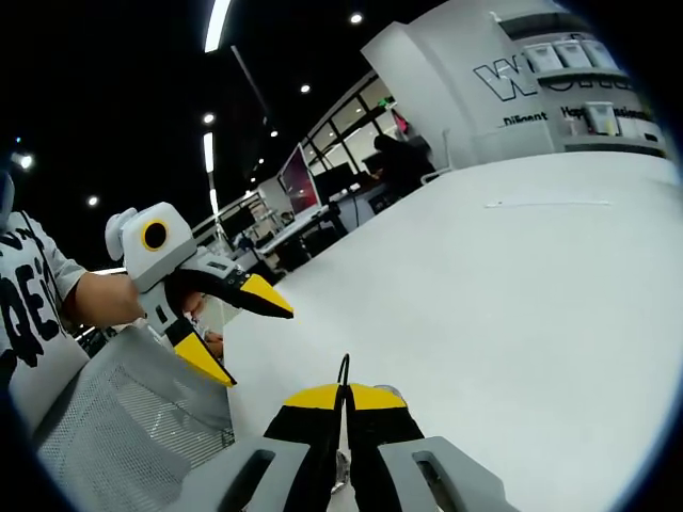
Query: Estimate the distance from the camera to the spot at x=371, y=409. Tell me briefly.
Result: The spot at x=371, y=409 is at a depth of 0.077 metres.
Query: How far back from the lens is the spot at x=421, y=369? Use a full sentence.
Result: In camera coordinates, the spot at x=421, y=369 has a depth of 0.171 metres.
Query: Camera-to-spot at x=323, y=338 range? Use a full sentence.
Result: The z-distance from the camera to the spot at x=323, y=338 is 0.284 metres.
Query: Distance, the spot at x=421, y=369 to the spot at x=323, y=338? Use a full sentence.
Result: The actual distance between the spot at x=421, y=369 and the spot at x=323, y=338 is close to 0.145 metres.
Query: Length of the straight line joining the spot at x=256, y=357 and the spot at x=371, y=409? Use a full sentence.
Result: The distance from the spot at x=256, y=357 to the spot at x=371, y=409 is 0.294 metres.
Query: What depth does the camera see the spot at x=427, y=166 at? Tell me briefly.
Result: The depth of the spot at x=427, y=166 is 1.822 metres.
